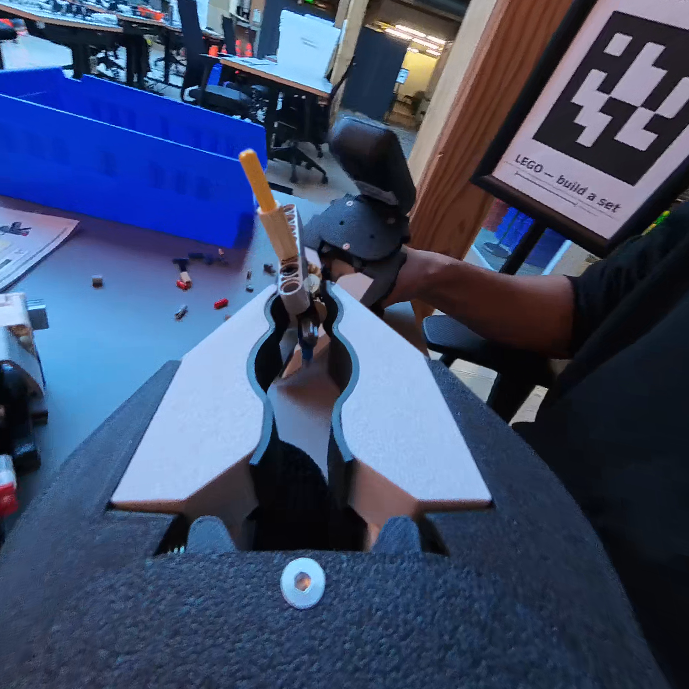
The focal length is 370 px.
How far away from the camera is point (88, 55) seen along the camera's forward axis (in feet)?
9.739

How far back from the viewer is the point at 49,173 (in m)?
0.338

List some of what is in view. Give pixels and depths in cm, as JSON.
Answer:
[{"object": "blue bin", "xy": [98, 154], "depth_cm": 33.1}, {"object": "framed sign", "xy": [630, 88], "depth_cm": 48.0}, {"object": "small sub-assembly", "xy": [288, 264], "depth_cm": 11.3}, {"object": "yellow axle", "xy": [257, 180], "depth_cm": 9.4}]

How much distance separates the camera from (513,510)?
0.221 feet

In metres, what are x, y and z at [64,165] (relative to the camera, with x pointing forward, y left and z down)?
(0.335, 0.282, -0.181)

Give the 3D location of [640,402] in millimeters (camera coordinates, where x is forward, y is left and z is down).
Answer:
(290, -210, 40)

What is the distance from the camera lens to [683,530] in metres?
0.240

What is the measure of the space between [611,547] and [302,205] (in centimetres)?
56.4

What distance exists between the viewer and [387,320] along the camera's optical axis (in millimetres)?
411

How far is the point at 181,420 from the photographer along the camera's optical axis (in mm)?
76

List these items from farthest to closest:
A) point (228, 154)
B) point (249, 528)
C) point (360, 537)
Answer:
point (228, 154)
point (360, 537)
point (249, 528)

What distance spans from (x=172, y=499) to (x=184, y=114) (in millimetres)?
583

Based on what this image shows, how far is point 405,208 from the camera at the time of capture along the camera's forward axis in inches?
11.92

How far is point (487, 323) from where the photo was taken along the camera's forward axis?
1.428ft

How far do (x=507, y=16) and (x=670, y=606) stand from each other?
790 mm

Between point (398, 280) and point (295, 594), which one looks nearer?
point (295, 594)

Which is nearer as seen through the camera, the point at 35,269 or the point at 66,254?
the point at 35,269

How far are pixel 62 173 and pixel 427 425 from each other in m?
0.444
